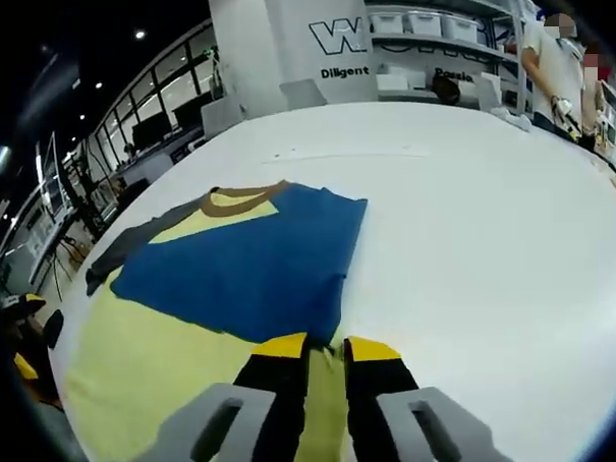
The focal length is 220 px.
Of the two, pixel (476, 210) and the garment seen at (156, 360), which is closest to the camera? -> The garment seen at (156, 360).
Not the pixel distance, the real one: how far is the blue sleeve seen at (246, 264) from the garment seen at (156, 360)? [mm] -> 122 mm.
Tell me: the blue sleeve seen at (246, 264) or pixel (444, 159), which is nearer the camera? -> The blue sleeve seen at (246, 264).
From where this photo was taken, how far away is pixel (494, 233)? [mm] -> 146 mm.
Guess how far pixel (172, 184) is from the lens. [mm] -> 455 mm.
